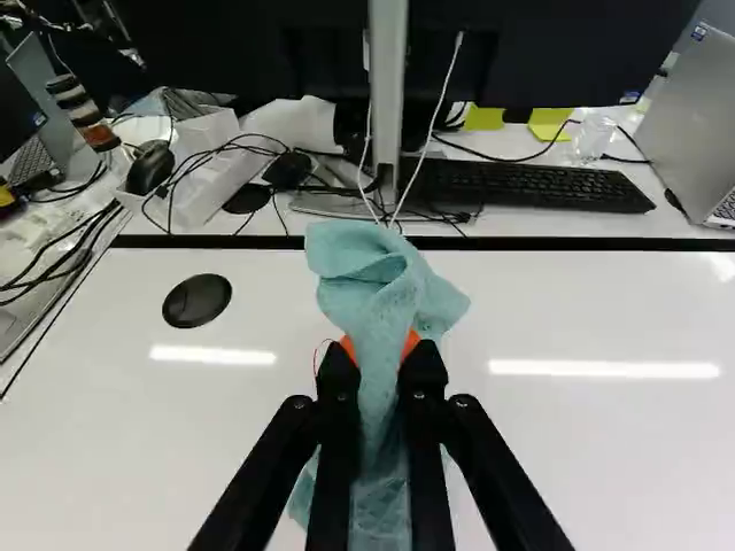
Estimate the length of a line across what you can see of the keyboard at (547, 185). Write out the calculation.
Physical size ~ 40.9 cm
Edges: (413, 181), (639, 189)
Size in pixels = sqrt((639 - 413)**2 + (189 - 181)**2) = 226 px
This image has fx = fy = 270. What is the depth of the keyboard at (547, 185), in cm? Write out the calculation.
Distance = focal length * physical size / size in pixels = 270 * 40.9 / 226 = 48.9 cm
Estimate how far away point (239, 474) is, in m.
0.094
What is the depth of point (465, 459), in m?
0.114
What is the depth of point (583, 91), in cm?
40.3
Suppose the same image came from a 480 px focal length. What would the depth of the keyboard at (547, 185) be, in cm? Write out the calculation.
Distance = focal length * physical size / size in pixels = 480 * 40.9 / 226 = 86.9 cm
